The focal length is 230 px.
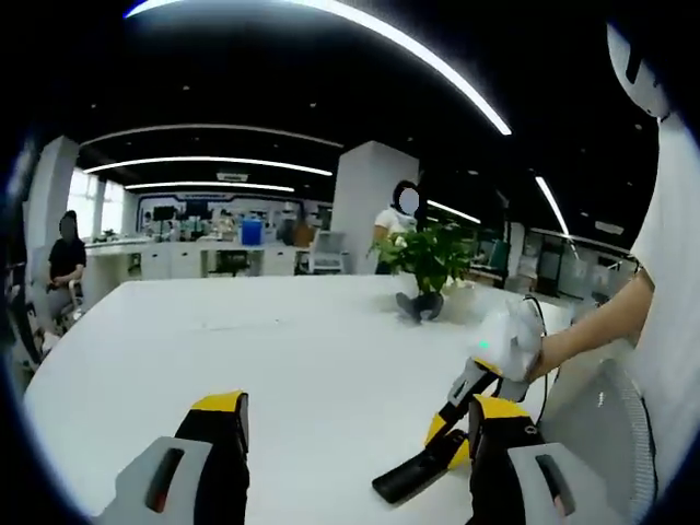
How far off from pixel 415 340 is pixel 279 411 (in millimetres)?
388

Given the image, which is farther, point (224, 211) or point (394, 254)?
point (224, 211)

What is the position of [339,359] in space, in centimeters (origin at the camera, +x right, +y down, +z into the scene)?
(-4.5, 15.7, 45.1)

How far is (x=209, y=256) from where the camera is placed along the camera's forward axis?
9.519 ft

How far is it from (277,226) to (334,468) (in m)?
3.44

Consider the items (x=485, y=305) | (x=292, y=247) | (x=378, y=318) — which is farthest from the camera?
(x=292, y=247)

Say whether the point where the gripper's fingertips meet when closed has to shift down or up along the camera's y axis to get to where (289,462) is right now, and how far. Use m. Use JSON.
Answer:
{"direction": "down", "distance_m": 0.155}

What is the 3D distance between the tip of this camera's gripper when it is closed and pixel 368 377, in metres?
0.30

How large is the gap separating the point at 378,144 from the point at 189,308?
10.597 ft

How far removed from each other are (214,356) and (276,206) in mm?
4594

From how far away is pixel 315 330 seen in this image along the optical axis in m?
0.57

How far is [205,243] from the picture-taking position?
2.08m

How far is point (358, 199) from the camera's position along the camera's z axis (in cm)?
314.9

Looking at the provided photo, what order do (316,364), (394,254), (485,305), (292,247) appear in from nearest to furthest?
(316,364), (394,254), (485,305), (292,247)

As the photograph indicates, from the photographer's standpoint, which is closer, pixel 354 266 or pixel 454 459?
pixel 454 459

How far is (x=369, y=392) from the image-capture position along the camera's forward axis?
354 millimetres

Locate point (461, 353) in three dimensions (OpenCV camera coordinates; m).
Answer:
(0.243, 0.176, 0.512)

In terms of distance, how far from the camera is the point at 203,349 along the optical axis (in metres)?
0.38

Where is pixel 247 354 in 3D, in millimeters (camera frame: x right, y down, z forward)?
(-227, 145, 405)

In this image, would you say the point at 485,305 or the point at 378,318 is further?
the point at 485,305

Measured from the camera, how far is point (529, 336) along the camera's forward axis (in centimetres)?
16.3

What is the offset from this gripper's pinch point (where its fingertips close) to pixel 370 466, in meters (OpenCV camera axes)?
(0.012, 0.164, 0.082)

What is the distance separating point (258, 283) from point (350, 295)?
0.40 m

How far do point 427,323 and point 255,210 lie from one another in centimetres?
452.3

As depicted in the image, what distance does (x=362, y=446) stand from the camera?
0.24m

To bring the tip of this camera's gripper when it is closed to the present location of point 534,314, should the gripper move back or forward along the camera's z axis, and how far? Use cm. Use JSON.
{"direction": "forward", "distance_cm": 3.8}

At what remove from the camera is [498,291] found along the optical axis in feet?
4.54
